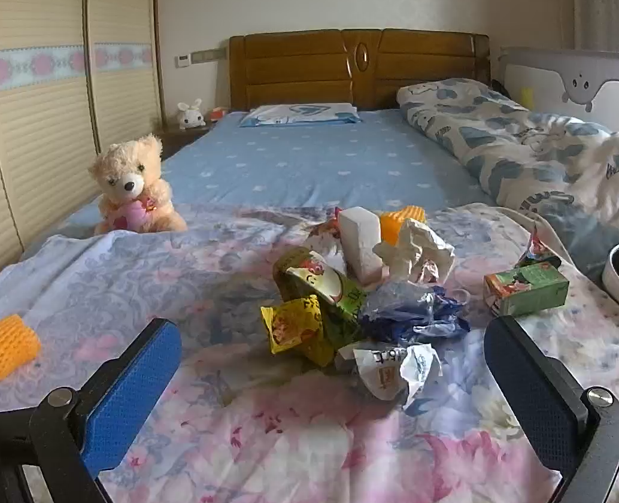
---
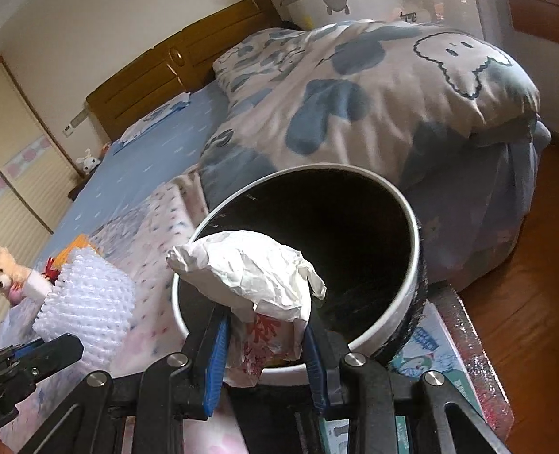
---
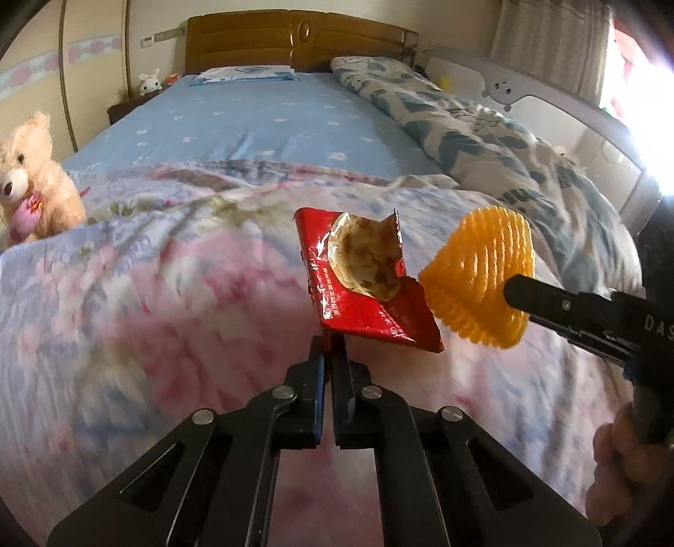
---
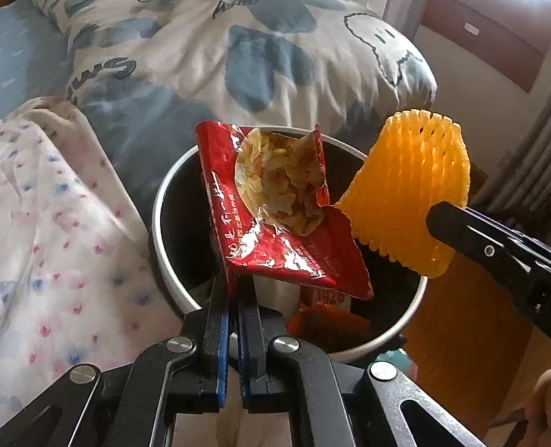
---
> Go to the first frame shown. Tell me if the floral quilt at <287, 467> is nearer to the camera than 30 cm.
yes
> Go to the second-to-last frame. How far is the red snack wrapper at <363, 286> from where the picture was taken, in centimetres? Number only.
11.2
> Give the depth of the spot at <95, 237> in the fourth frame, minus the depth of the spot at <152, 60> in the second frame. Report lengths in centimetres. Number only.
-154.4
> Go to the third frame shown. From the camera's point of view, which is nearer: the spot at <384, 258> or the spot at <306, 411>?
spot at <306, 411>
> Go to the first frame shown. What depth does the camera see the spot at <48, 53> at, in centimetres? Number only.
124.7
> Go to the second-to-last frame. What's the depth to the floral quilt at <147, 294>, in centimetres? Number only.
15.0
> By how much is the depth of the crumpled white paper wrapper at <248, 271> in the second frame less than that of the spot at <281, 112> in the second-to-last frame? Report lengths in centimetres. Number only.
59.4
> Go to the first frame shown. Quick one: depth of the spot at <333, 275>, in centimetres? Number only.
35.7
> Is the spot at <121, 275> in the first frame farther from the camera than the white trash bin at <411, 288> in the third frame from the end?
yes
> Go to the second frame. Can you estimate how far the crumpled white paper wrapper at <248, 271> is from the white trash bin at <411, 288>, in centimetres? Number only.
10.5
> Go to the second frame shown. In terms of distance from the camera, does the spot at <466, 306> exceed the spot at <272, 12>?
no
